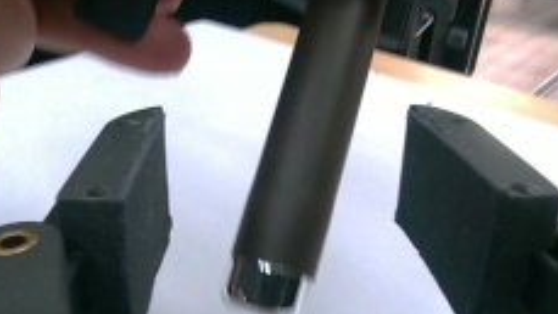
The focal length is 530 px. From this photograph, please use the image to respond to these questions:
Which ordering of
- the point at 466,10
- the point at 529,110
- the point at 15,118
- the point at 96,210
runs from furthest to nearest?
1. the point at 466,10
2. the point at 529,110
3. the point at 15,118
4. the point at 96,210

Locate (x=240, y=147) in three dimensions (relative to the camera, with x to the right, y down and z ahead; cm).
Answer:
(-2.4, -0.6, 32.2)

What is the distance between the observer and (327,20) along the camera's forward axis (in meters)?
0.125

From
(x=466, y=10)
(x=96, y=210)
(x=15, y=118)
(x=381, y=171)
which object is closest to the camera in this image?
(x=96, y=210)

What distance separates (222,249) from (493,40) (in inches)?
115.54

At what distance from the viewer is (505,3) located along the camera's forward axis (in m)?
3.541

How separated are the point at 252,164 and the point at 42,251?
24.0cm

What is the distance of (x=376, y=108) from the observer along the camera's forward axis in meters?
0.381

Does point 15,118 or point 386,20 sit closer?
point 386,20

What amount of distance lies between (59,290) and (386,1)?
103 millimetres

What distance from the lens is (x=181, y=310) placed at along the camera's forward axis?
0.207m

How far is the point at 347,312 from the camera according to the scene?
0.213 m

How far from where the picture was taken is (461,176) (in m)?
0.089

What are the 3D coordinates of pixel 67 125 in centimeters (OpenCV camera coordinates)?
(-13.5, -2.0, 33.0)

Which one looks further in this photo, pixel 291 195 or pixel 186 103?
pixel 186 103

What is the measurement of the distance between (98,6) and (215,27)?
407 millimetres

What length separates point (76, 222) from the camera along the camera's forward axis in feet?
0.242

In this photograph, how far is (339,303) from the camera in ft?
0.712

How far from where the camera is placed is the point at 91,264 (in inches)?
2.98

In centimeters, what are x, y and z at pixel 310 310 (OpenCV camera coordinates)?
(1.2, 6.1, 21.2)

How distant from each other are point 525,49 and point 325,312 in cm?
283.7

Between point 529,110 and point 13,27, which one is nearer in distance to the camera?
point 13,27

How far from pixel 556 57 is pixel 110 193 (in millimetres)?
2933
